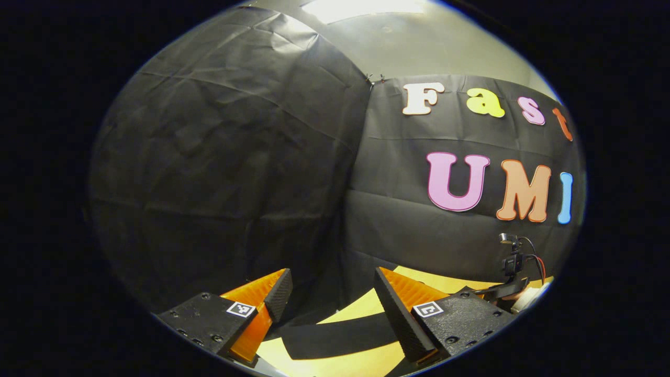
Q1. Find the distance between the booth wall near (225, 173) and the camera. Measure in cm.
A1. 33.9

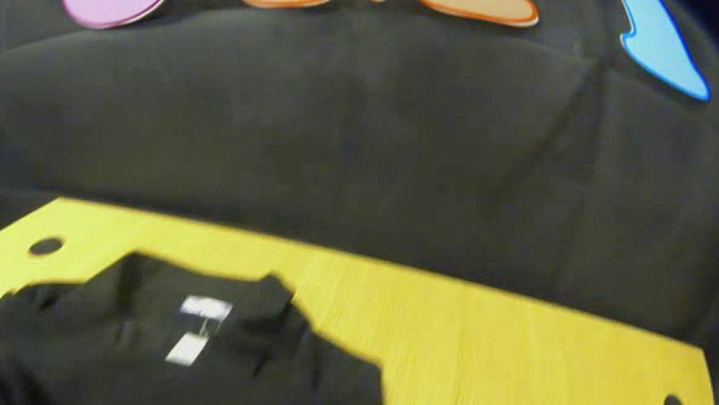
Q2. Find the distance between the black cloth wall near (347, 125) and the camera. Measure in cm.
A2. 49.9

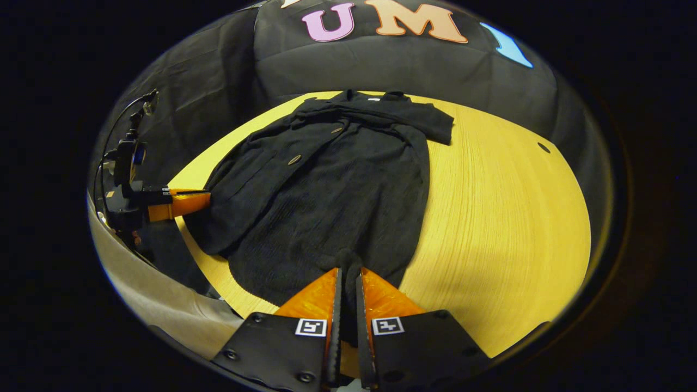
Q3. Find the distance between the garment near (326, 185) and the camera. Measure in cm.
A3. 21.7

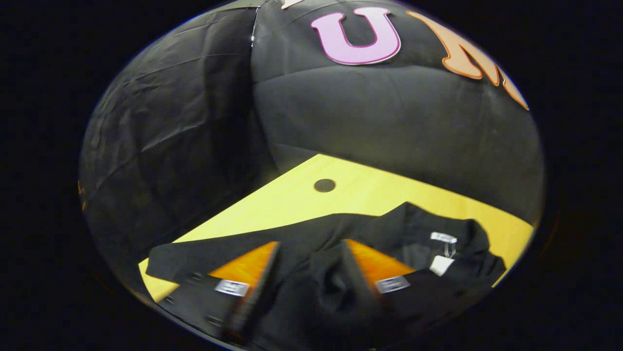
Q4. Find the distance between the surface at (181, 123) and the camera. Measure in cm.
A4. 44.2

